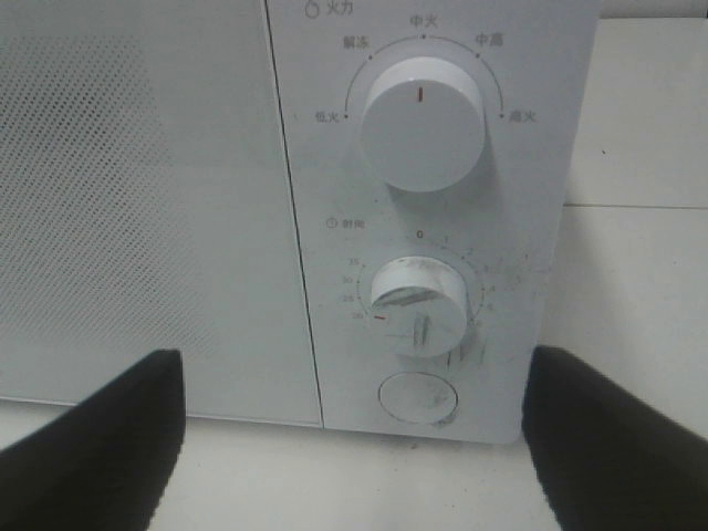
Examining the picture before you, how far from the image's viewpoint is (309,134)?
0.601 feet

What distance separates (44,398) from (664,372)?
0.339 metres

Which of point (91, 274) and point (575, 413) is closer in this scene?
point (575, 413)

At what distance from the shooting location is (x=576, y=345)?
0.334 meters

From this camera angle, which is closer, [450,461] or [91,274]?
[91,274]

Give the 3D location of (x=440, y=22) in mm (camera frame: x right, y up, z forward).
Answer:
(24, 63, 158)

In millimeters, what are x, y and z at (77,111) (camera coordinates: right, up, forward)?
(-95, 46, 192)

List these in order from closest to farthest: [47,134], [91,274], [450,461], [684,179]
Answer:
[47,134] < [91,274] < [450,461] < [684,179]

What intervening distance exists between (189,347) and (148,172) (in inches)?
3.60

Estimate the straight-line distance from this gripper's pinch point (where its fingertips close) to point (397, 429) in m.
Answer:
0.158

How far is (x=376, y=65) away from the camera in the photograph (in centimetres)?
16.7

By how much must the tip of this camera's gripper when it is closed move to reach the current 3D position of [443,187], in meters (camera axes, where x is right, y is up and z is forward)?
(0.027, 0.049, 0.048)

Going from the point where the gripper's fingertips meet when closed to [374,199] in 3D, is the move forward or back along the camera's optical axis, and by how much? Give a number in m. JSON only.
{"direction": "forward", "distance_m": 0.073}

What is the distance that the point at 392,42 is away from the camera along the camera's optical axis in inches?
6.40

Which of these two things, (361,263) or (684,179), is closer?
(361,263)

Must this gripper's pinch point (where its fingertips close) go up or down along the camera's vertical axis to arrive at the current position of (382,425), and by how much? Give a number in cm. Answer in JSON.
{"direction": "down", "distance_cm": 5.6}

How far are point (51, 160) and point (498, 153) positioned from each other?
0.525 ft

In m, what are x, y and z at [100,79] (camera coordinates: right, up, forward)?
(-0.084, 0.054, 0.184)

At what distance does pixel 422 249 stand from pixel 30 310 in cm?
18.3

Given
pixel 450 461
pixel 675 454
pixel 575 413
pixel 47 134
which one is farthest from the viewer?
pixel 450 461

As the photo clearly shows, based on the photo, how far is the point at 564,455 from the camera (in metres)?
0.103

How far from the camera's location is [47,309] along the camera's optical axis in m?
0.254

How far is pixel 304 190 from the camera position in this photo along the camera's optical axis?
0.196 m

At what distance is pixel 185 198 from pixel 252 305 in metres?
0.055

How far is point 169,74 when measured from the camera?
18.0 cm

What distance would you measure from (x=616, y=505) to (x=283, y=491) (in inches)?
8.29

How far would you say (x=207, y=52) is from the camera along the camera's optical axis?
0.568ft
